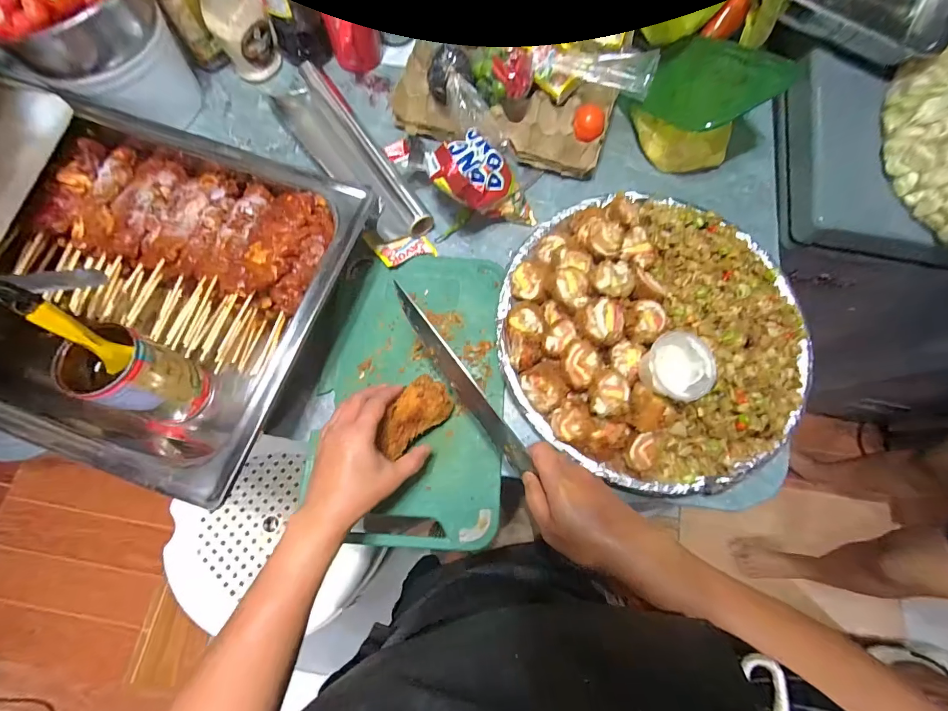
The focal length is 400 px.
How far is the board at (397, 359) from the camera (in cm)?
47.1
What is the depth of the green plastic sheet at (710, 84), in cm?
53.7
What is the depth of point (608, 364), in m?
0.42
